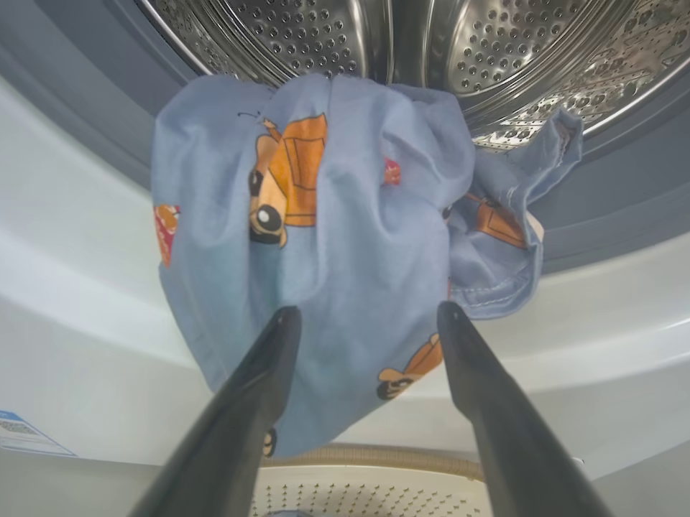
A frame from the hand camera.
**Question:** Now find how far the surface at (3, 401) is from the surface at (439, 471). Measure in cm.
**Answer:** 29.9 centimeters

**Question:** Now find how far the surface at (225, 183) is from the surface at (686, 325). Measure in cm.
**Answer:** 22.7 centimeters

**Question:** Now find how far the surface at (278, 177) is from the surface at (636, 181). Measure in cm.
**Answer:** 14.6 centimeters

**Question:** Which has the lower depth value, the surface at (636, 181) or the surface at (439, 471)?
**Answer:** The surface at (636, 181)

**Question:** How far into the scene is the surface at (225, 183), counting from the camera? Measure in cm.
**Answer:** 12.0 centimeters

**Question:** Guess how far the surface at (278, 177) is from the lens. Measure in cm.
**Answer:** 11.7 centimeters

**Question:** I'd like the distance from the camera to the surface at (440, 272). Measure in cm.
**Answer:** 11.1 centimeters

